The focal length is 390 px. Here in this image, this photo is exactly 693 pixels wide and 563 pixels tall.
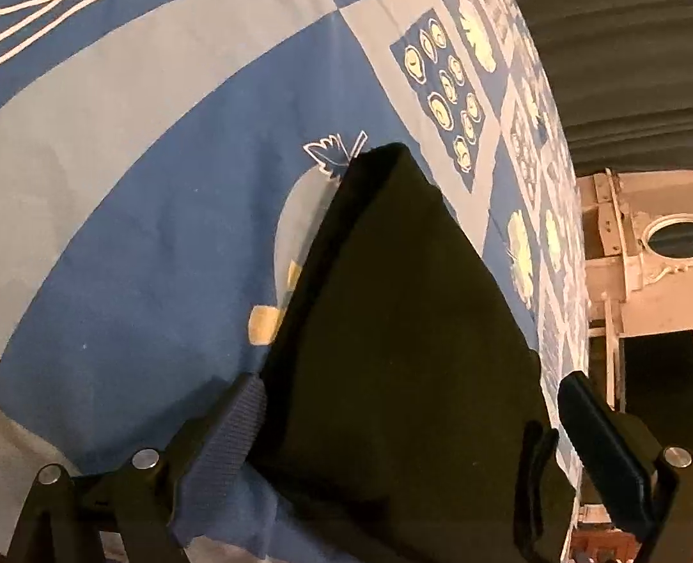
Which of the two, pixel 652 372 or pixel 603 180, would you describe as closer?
pixel 652 372

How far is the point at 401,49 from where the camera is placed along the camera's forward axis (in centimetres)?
25.0

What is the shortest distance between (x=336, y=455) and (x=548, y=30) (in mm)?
3111

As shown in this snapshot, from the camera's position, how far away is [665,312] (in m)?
2.081

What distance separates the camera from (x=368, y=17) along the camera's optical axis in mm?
218

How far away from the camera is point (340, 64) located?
0.185 m

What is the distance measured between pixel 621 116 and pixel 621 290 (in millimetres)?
1461

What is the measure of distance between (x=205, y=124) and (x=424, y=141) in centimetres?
17.9

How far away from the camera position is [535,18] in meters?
2.110

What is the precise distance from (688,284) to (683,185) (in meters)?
1.236

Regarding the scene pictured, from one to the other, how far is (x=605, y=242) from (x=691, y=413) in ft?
4.388

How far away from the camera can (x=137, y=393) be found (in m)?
0.094

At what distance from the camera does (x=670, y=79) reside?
193.0 cm

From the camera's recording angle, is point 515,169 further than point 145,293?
Yes

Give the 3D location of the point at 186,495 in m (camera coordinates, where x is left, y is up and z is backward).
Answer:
(0.035, -0.043, -0.067)

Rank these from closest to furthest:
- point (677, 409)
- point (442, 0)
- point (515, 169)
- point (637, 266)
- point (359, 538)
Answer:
point (359, 538)
point (442, 0)
point (515, 169)
point (677, 409)
point (637, 266)

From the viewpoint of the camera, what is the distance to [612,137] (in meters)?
2.562

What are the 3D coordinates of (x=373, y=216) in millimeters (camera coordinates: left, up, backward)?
(-11, 26, -157)

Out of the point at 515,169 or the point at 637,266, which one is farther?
the point at 637,266

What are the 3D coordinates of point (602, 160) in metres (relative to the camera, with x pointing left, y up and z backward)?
(-2.190, 1.063, -2.755)

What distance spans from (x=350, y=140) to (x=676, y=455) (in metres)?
0.184

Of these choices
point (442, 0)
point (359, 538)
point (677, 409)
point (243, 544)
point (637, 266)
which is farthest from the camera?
point (637, 266)

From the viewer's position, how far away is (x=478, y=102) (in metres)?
0.394
